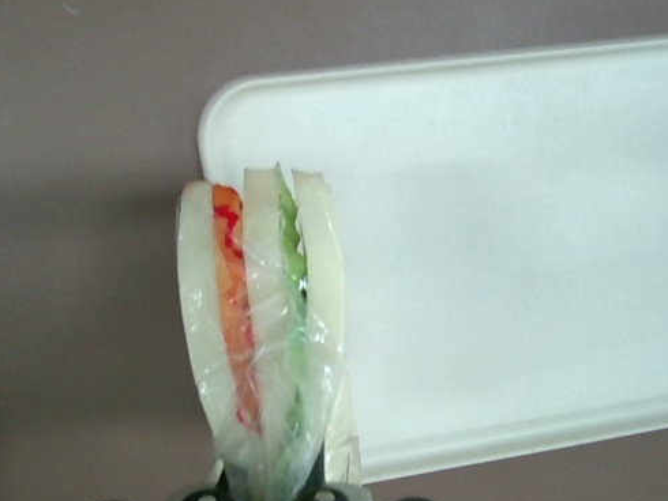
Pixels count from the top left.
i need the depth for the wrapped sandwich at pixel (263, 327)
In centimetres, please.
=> 14.2 cm from the camera.
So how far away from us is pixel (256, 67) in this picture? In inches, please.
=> I'd estimate 11.9 in.
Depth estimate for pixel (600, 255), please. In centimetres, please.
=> It's roughly 35.1 cm from the lens.
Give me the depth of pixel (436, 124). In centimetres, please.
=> 32.1 cm from the camera.
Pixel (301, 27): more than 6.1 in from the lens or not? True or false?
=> true
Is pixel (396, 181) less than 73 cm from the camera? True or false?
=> true
